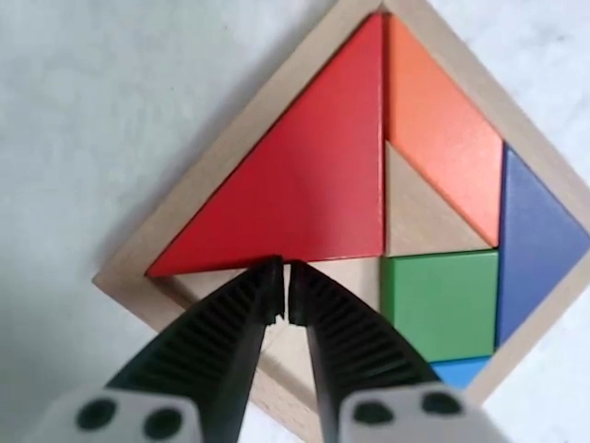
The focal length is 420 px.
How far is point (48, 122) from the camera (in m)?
0.116
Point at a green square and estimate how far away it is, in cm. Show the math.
Position in the image: (438, 305)
Edge pixels: (436, 254), (446, 360)
Span in pixels = sqrt((446 - 436)**2 + (360 - 254)**2) = 106 px
Physical span ~ 3.5 cm
Distance = focal length * physical span / span in pixels = 420 * 3.5 / 106 = 13.9 cm
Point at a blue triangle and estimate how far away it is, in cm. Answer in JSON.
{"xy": [539, 240], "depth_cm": 13.2}
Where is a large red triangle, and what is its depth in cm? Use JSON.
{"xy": [304, 185], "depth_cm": 12.0}
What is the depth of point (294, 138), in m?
0.118
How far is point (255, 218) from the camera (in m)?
0.119
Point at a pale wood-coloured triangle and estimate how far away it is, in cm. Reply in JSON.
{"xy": [415, 217], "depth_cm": 12.5}
